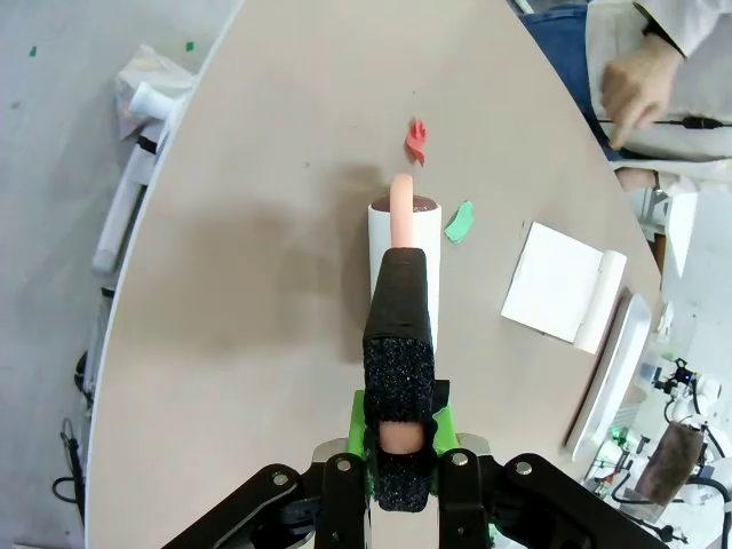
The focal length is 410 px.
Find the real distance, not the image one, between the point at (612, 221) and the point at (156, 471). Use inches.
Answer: 26.0in or so.
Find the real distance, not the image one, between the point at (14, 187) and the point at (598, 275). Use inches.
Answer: 43.5in or so.
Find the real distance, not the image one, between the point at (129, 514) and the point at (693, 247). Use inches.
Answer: 161.9in or so.
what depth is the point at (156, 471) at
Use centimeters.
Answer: About 21.4cm.
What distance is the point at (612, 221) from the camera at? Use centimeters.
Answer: Roughly 56.9cm from the viewpoint.
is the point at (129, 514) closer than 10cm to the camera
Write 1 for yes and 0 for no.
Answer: 0
